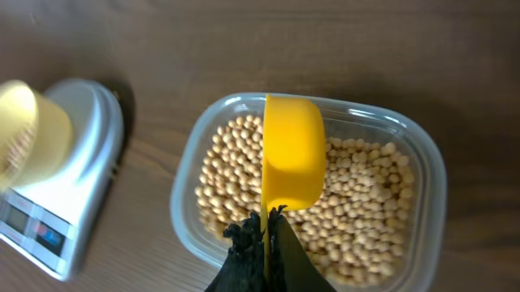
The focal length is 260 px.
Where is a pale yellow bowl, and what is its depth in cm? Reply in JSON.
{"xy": [19, 100], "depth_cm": 30.3}
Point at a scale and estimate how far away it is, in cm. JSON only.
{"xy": [49, 208], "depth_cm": 30.5}
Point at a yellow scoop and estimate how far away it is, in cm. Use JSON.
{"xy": [293, 169], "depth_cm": 11.8}
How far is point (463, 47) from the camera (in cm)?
21.2
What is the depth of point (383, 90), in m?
0.225
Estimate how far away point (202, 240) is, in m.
0.177
